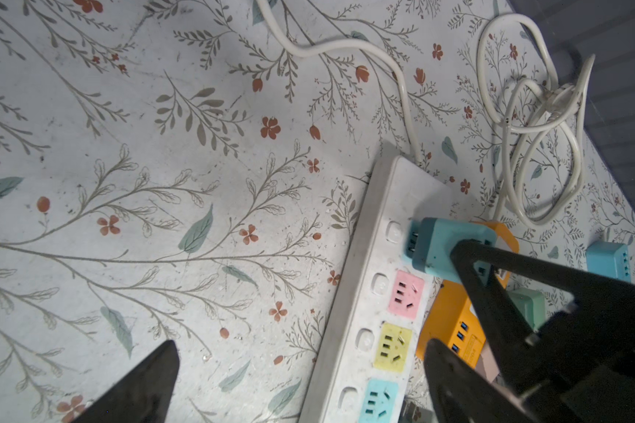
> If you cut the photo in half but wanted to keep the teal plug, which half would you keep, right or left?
right
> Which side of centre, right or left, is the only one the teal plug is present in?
right
